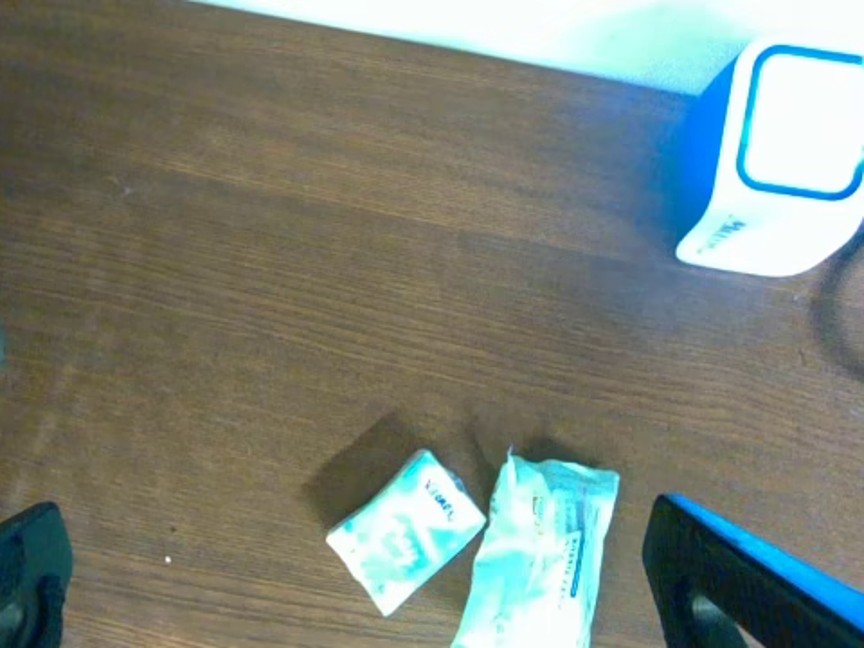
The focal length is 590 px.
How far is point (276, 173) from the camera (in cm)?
41.3
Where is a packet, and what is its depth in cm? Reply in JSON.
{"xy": [530, 609], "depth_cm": 30.1}
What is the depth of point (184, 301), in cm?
38.2
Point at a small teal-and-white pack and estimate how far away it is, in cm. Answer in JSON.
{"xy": [402, 537], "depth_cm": 31.6}
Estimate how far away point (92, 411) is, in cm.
35.9
